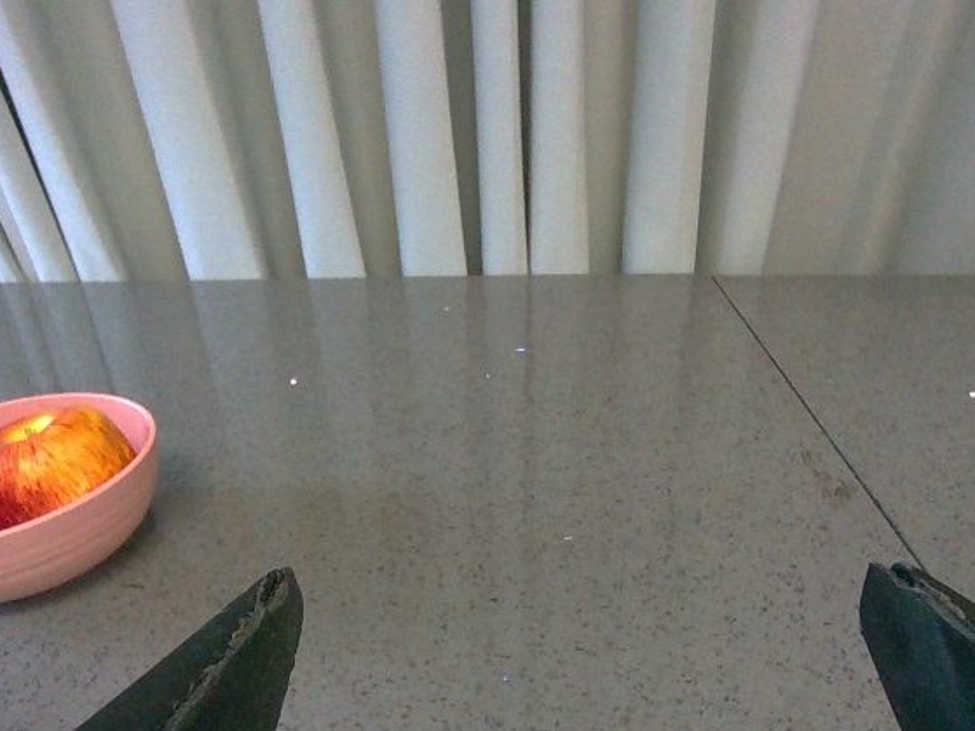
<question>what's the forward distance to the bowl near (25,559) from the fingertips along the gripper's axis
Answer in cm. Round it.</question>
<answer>14 centimeters</answer>
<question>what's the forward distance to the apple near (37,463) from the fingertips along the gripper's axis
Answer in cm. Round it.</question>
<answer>18 centimeters</answer>
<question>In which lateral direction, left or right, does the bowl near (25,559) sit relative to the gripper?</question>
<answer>Left</answer>
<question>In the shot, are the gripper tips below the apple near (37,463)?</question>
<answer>Yes</answer>
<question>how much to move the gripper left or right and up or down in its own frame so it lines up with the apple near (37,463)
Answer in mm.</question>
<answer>Left by 216 millimeters / down by 97 millimeters</answer>
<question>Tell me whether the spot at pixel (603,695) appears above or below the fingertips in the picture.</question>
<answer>Below</answer>
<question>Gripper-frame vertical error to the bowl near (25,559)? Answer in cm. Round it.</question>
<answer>Down by 12 centimeters</answer>
